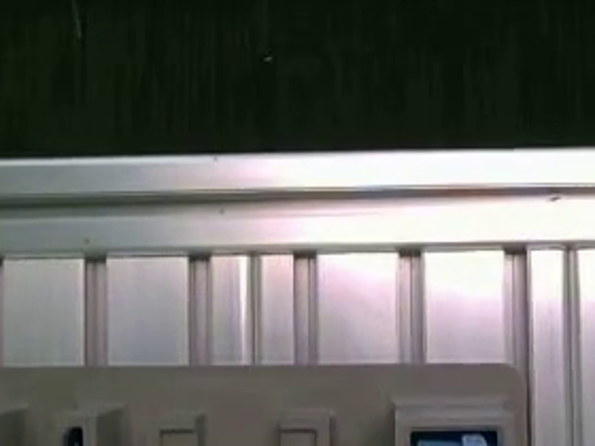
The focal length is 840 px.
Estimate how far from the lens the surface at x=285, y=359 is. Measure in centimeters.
31cm
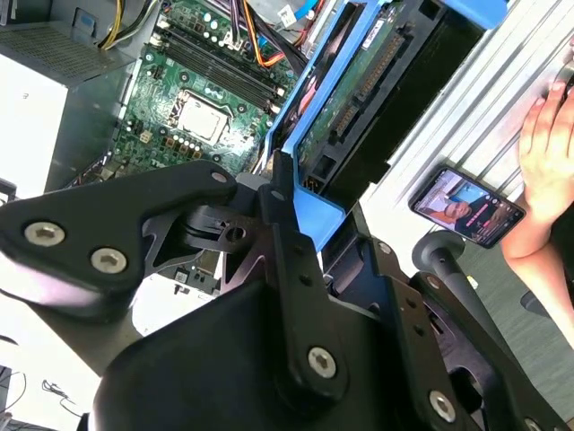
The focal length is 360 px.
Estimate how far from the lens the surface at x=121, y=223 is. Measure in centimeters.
7cm
